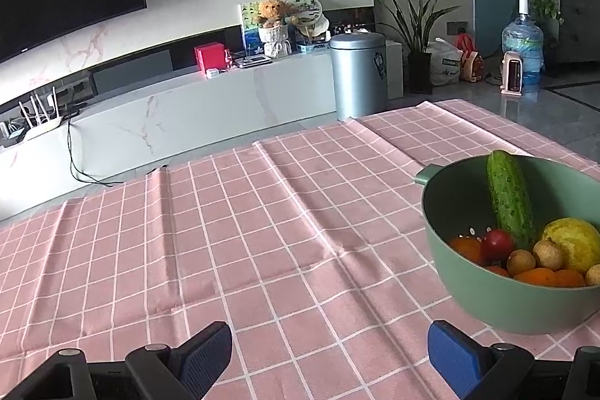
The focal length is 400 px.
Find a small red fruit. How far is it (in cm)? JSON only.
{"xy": [496, 245], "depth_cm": 30.4}
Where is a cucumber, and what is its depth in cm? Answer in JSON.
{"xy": [510, 200], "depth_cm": 33.0}
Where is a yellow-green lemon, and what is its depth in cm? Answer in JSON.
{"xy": [575, 245], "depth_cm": 29.1}
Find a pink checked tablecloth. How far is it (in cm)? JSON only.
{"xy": [220, 250], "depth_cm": 42.3}
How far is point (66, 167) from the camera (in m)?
1.490
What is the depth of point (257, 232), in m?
0.445
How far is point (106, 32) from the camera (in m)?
1.486
